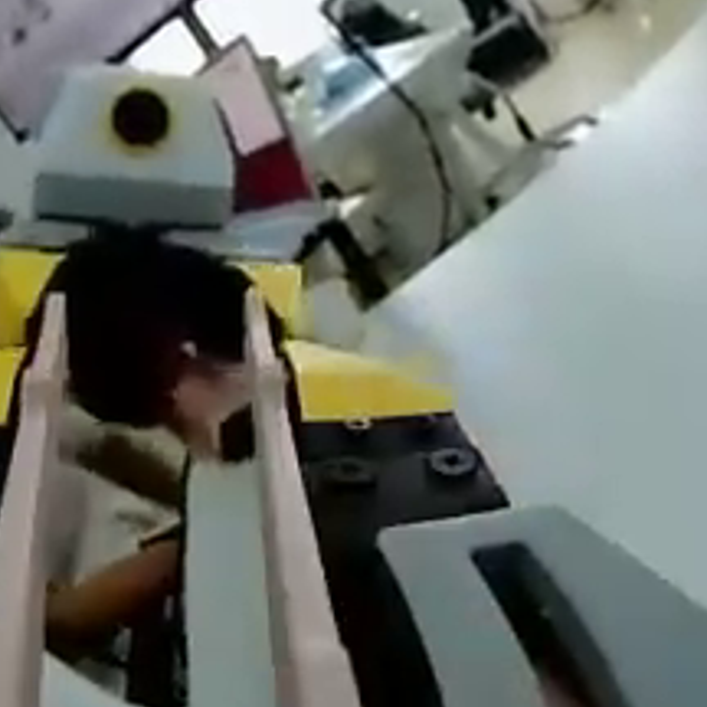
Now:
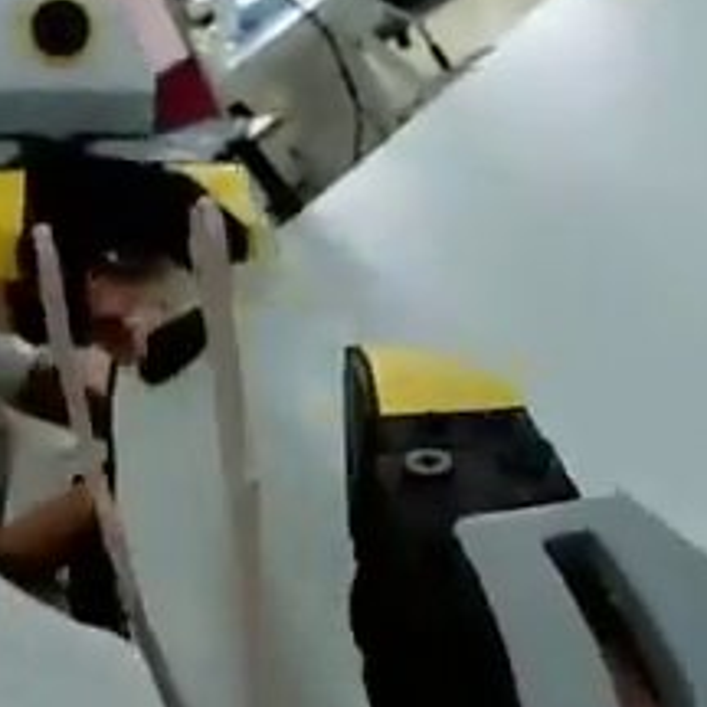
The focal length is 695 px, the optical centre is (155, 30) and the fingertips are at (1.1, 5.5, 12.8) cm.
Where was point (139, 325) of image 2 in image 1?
[212, 415]
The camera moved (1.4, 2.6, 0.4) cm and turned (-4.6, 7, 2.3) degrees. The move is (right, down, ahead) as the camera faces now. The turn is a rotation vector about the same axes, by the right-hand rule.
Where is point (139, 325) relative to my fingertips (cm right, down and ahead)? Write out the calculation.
In image 1: (212, 415)
Lens distortion: too large to triangulate
Depth ~ 27.4 cm
Right of the camera ~ -0.7 cm
Down from the camera ~ 12.4 cm
From the fingertips = (right, down, depth) - fingertips = (-0.7, 12.4, 27.4) - (1.1, 5.5, 12.8) = (-1.8, 6.9, 14.6) cm
If I closed now, would that point be between the fingertips? no
